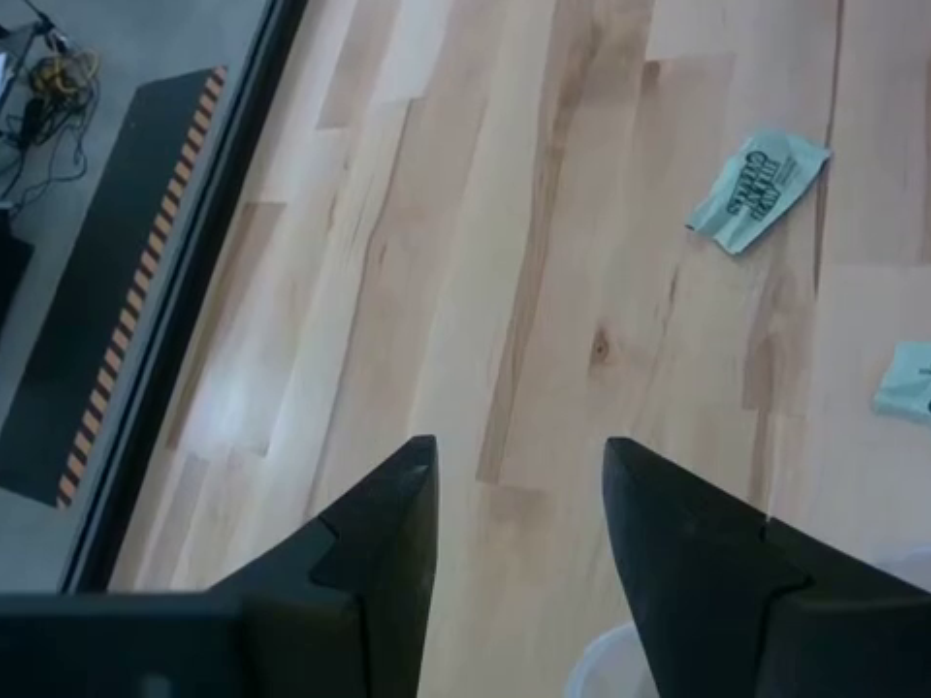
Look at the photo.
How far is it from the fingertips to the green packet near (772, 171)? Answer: 21.8 cm
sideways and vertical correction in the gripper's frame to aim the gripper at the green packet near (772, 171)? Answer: 11.9 cm to the right / 3.8 cm up
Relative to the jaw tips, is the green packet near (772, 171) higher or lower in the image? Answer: higher
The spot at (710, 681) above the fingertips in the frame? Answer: no
